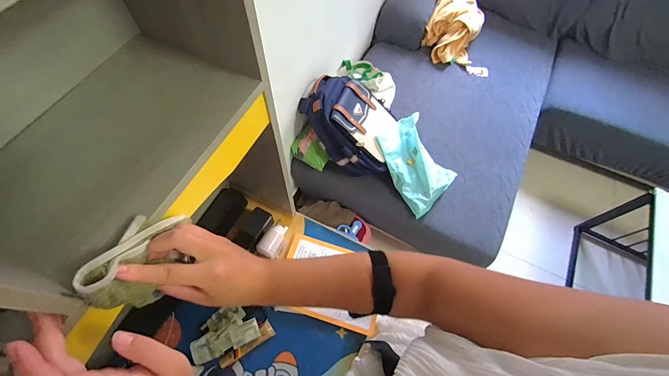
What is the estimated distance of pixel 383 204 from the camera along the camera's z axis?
122.3 cm

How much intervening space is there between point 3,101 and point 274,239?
1.697ft

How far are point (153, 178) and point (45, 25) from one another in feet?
0.715

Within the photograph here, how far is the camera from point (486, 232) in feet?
4.022

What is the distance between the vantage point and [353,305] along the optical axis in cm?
37.5

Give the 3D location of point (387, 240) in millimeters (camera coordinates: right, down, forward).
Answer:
(262, 264, 1527)

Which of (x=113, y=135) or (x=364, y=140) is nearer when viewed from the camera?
(x=113, y=135)

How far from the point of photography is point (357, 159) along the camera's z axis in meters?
1.146

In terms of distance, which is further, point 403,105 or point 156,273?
point 403,105

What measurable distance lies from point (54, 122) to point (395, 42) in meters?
1.665

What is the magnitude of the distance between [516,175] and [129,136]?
144.7cm

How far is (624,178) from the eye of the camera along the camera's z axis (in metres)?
1.769

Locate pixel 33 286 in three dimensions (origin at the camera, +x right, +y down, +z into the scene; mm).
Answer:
(-231, 76, 236)

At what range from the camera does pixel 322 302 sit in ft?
1.215

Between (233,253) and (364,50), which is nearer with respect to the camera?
(233,253)

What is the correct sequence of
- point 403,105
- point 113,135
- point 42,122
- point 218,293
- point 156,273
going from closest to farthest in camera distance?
point 156,273 → point 218,293 → point 42,122 → point 113,135 → point 403,105

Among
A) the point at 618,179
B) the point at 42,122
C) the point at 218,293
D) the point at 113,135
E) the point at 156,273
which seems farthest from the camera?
the point at 618,179

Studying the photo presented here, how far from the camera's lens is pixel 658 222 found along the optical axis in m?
1.279

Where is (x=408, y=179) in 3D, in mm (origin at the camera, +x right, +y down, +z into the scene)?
(294, -32, 1212)

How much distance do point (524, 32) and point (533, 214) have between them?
116.9 cm

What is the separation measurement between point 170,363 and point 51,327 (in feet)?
0.320

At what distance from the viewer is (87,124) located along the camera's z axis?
41.5 centimetres

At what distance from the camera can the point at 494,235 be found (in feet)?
4.008
